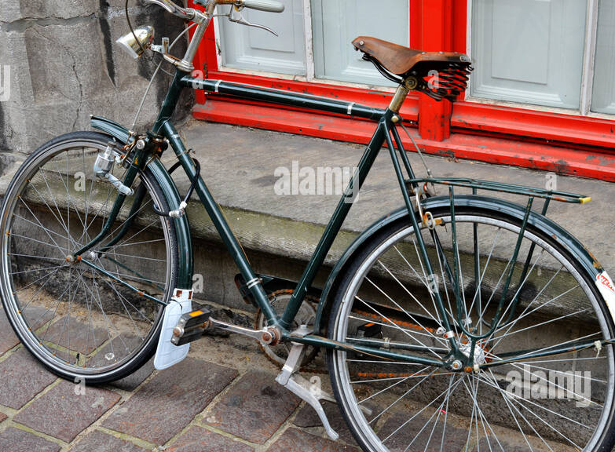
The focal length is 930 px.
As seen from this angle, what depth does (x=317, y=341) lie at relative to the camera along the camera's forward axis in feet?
9.70

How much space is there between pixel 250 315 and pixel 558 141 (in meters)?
1.35

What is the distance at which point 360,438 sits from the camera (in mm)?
2955

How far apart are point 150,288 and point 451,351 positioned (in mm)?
1566

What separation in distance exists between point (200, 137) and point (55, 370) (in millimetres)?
1162

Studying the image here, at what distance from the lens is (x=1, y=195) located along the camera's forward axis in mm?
4047

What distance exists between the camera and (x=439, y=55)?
268cm

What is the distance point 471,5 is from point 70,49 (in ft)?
5.36

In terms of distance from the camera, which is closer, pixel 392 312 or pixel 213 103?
pixel 392 312

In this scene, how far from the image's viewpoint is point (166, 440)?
10.4ft

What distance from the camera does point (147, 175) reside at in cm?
332

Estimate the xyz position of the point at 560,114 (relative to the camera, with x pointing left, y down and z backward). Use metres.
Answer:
(-0.93, -0.41, -3.43)

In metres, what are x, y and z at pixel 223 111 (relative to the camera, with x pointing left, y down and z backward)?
(0.37, -0.51, -4.13)

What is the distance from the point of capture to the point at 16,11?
3.72 m

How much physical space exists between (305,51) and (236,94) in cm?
92

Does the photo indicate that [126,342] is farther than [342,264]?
Yes

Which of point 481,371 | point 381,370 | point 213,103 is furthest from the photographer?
point 213,103

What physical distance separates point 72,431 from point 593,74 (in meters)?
2.22

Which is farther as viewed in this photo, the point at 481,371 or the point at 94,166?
the point at 94,166

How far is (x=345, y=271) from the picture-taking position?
2895 millimetres

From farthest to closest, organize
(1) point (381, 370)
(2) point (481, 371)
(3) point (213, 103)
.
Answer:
(3) point (213, 103) → (1) point (381, 370) → (2) point (481, 371)

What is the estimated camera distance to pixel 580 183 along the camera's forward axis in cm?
336

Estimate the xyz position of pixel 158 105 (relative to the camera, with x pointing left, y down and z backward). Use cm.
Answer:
(65, -53, -410)
